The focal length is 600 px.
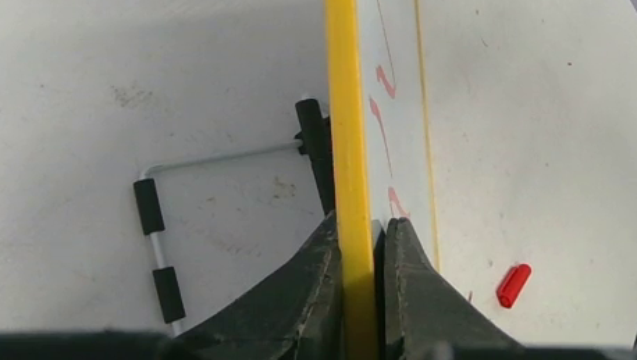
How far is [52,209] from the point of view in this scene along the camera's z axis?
286 mm

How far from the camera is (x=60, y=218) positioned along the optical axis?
28.6 cm

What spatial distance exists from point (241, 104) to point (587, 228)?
14.28 inches

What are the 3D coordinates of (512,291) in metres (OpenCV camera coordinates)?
(0.149, 0.085, 0.450)

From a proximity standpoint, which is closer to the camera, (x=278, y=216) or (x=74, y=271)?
(x=74, y=271)

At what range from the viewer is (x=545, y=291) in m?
0.484

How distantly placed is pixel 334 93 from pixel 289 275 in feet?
0.125

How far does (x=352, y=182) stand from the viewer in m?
0.117

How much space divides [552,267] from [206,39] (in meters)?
0.339

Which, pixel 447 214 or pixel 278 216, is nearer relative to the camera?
pixel 278 216

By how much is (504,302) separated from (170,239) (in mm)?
259

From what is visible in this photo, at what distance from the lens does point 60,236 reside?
28.5 cm

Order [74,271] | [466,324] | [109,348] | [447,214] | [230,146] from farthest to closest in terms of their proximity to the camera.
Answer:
[447,214] > [230,146] > [74,271] > [466,324] > [109,348]

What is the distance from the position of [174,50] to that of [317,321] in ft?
0.918

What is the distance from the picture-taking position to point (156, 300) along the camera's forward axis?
0.302m

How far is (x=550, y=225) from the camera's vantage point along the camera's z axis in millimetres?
506

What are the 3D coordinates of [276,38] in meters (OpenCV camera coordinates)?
(-0.025, -0.089, 0.379)

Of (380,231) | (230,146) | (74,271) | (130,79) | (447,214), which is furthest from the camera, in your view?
(447,214)

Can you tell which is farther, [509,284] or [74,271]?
[509,284]

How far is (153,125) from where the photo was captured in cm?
32.1

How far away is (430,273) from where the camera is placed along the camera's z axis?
0.101m

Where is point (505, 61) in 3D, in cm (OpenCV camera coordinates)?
(16.9, -10.6, 52.3)

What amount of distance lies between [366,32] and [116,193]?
0.667 feet
